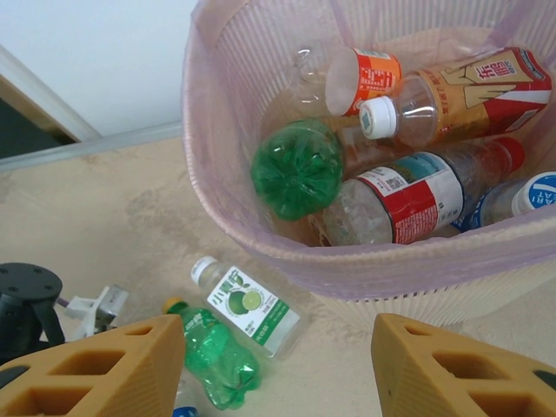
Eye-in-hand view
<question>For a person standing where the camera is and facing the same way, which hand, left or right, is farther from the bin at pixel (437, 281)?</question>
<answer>left</answer>
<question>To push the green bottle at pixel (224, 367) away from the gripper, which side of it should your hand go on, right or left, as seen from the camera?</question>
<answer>right</answer>
